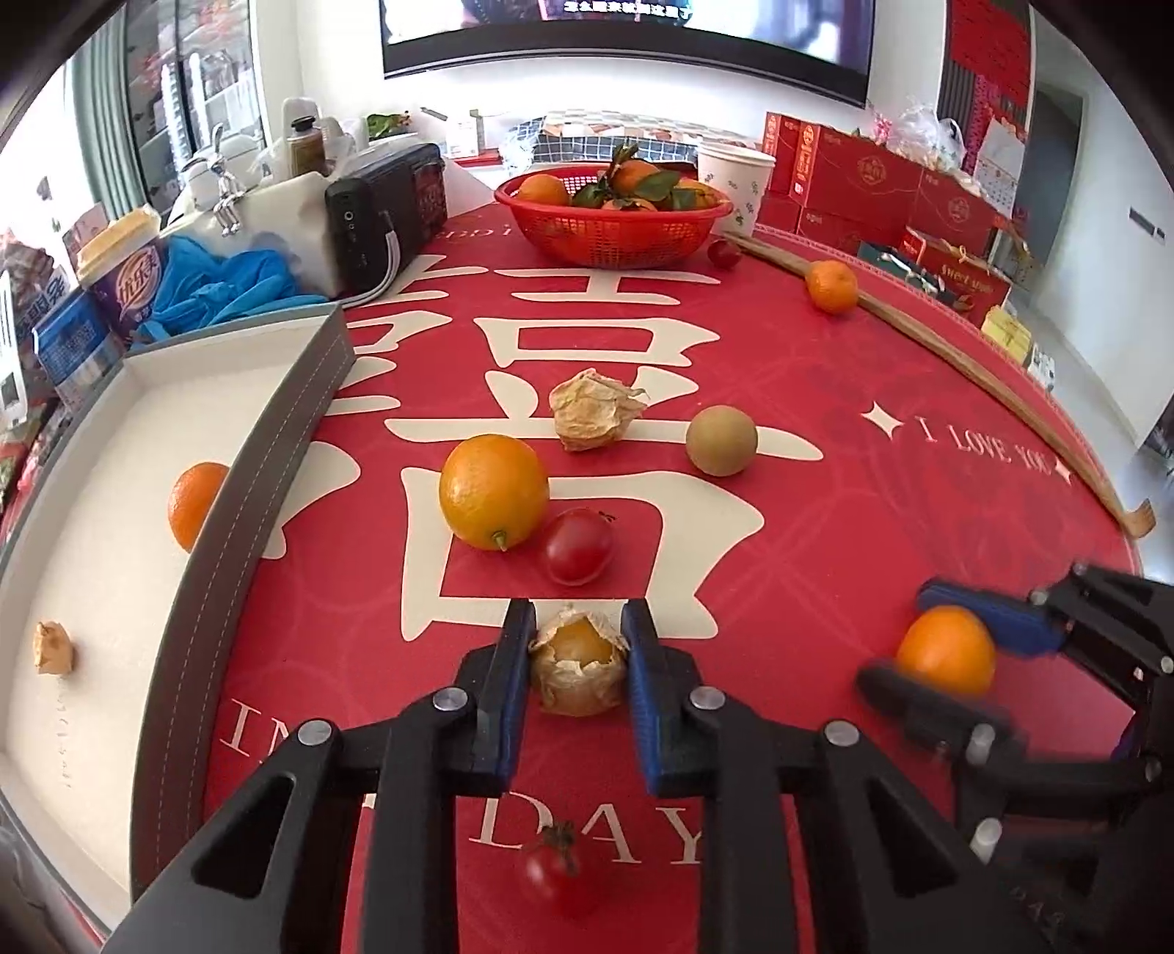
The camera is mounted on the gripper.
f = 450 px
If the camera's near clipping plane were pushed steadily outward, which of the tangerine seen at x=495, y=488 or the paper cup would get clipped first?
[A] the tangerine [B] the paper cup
A
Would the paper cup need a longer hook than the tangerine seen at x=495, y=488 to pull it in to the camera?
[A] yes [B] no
A
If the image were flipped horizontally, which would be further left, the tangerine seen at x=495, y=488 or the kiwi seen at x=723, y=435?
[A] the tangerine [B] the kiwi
B
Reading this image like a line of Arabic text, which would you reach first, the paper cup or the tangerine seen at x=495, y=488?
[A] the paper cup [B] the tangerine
A
